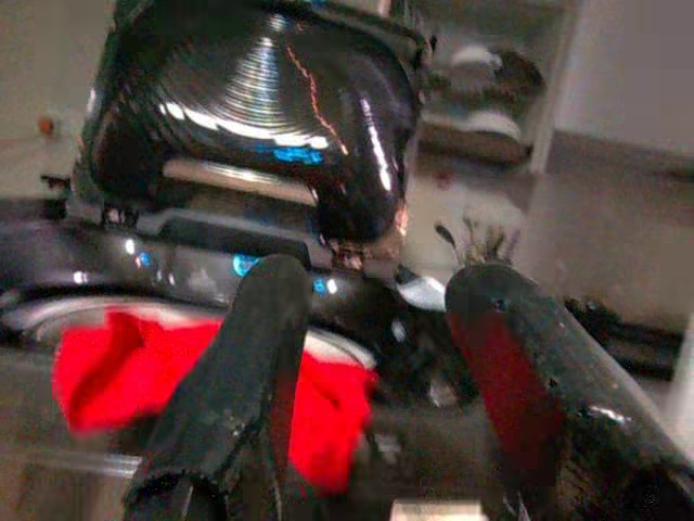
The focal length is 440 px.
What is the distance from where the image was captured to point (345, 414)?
9.30 inches

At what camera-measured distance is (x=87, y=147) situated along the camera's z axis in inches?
22.45

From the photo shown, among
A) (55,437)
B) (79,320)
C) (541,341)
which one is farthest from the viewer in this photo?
(79,320)

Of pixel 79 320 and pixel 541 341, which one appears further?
pixel 79 320

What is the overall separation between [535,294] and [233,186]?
559mm

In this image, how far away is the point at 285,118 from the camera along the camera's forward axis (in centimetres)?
59.4

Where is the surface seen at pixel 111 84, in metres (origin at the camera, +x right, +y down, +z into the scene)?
(-0.317, -0.228, 0.582)

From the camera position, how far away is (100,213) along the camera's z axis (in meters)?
0.572

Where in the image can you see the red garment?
[119, 368]

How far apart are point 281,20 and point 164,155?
0.243 metres

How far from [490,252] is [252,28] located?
1000 millimetres

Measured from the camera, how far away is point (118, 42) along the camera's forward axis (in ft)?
1.940

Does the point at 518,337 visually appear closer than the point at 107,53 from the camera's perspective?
Yes

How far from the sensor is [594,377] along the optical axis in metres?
0.061

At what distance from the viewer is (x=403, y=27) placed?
0.608m

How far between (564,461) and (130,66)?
675 millimetres

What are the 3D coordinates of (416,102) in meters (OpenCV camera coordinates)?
(0.099, -0.219, 0.628)

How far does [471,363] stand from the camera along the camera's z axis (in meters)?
0.093
